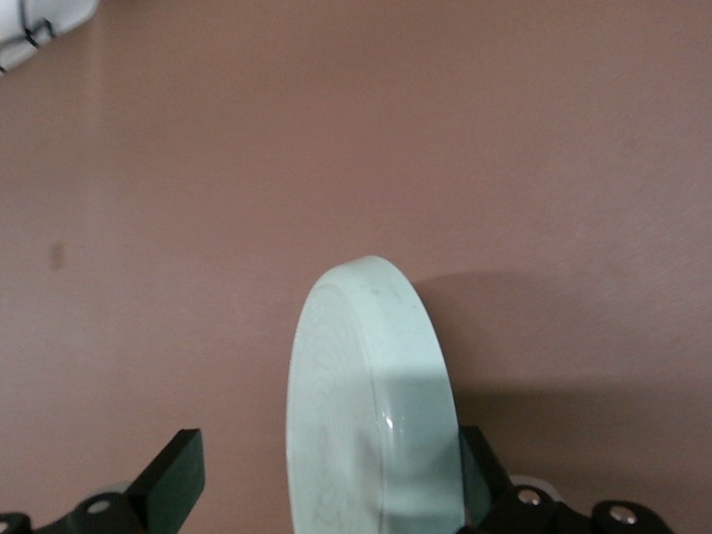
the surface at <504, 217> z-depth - 25cm
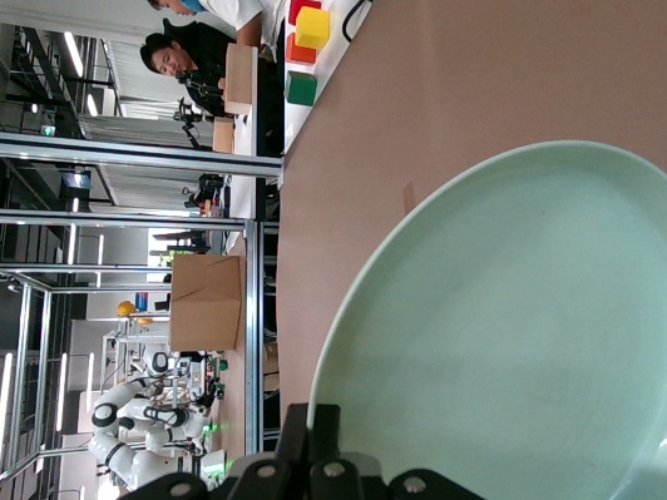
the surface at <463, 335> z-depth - 17cm
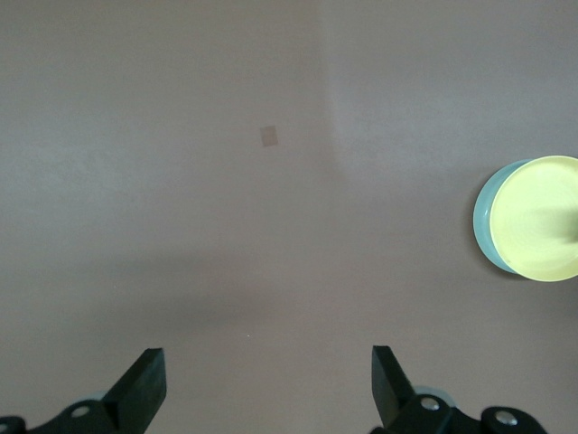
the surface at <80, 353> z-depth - 57cm
